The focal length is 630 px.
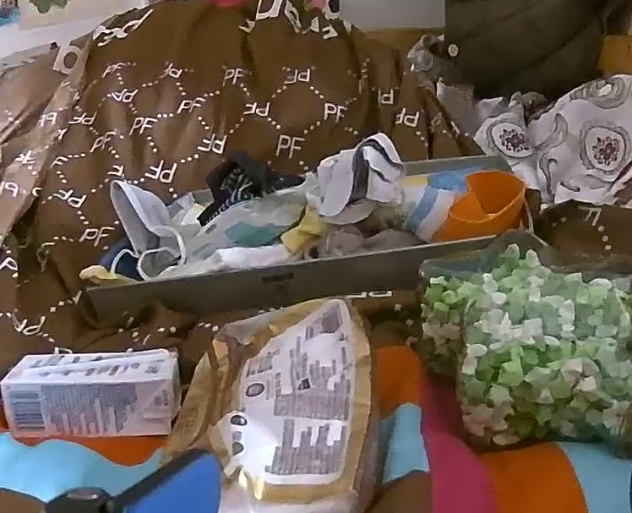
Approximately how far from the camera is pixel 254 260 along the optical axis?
586 mm

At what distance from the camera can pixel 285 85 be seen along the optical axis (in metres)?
0.914

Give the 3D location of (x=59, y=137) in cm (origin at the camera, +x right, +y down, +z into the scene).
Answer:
(-35.2, -16.7, 80.5)

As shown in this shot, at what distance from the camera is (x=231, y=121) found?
887 mm

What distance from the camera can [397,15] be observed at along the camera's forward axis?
1.411 meters

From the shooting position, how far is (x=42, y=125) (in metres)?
0.836

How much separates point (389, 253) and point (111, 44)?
71.5cm

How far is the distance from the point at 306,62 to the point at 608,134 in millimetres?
469

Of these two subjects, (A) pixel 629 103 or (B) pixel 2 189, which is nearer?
(B) pixel 2 189

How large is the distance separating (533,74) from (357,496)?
105.3 centimetres

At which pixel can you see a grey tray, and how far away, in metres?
[298, 284], 0.561 metres

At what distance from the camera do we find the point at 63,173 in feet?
2.511

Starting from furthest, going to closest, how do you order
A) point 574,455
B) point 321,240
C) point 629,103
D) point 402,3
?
point 402,3, point 629,103, point 321,240, point 574,455

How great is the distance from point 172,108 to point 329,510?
0.705 metres

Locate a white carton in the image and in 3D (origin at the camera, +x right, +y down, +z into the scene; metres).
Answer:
(95,390), at (-0.169, 0.095, 0.453)

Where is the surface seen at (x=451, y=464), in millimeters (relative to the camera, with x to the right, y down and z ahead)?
(80, 125, 360)

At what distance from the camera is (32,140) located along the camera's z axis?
793 mm

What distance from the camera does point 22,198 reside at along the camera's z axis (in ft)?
2.246

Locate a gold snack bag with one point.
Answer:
[286, 423]

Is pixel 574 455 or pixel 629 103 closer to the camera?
pixel 574 455
